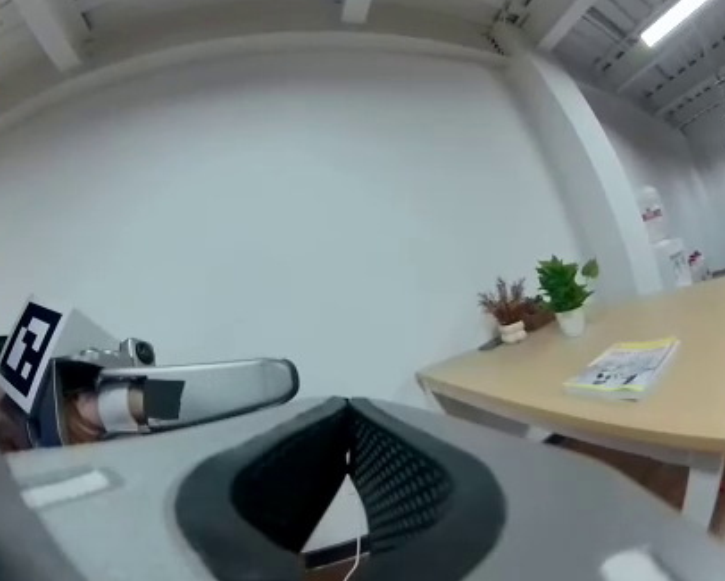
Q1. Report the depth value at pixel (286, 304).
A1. 1021 millimetres

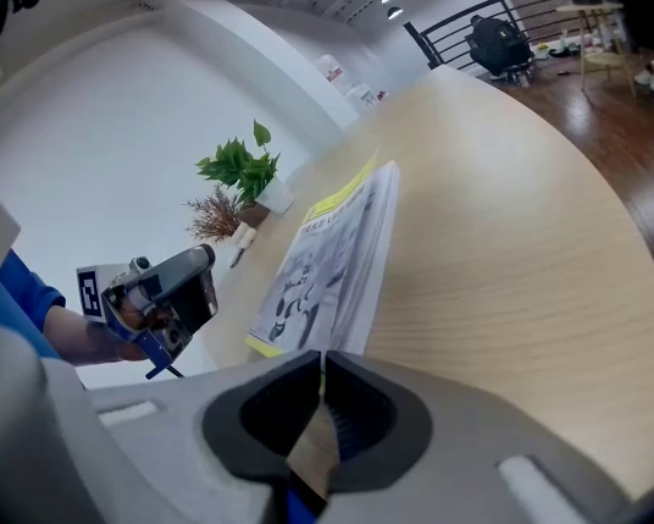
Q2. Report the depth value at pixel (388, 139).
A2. 308 millimetres

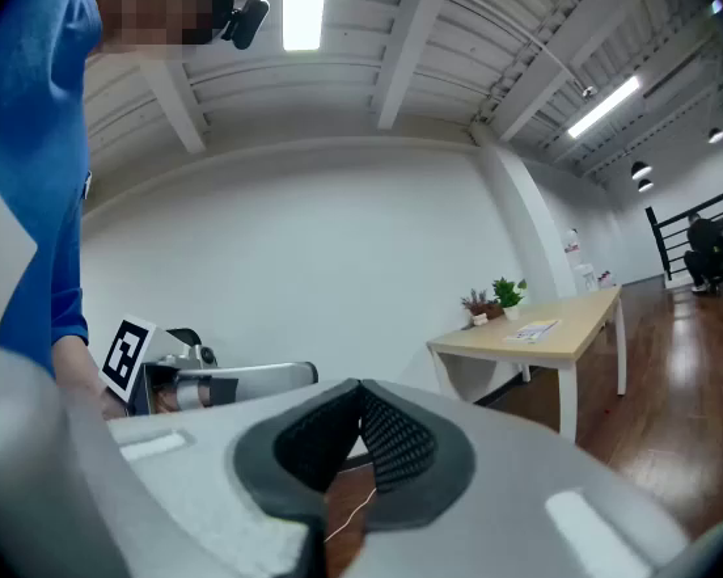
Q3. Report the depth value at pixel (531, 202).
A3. 1652 millimetres

